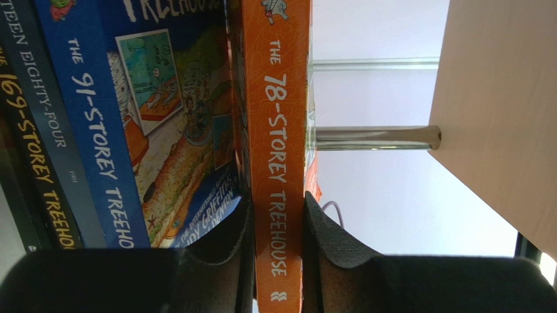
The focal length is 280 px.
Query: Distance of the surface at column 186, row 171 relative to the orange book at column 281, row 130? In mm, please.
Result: Roughly 81 millimeters.
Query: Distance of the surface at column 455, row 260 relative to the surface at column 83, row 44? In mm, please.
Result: Roughly 128 millimeters.
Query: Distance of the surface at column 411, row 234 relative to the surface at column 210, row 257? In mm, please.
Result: Roughly 1018 millimeters.
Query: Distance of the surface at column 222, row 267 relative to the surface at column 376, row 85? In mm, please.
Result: Roughly 922 millimeters.
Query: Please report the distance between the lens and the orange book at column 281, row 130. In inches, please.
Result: Roughly 4.1 inches.
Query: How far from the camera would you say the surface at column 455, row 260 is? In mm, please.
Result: Roughly 33 millimeters.
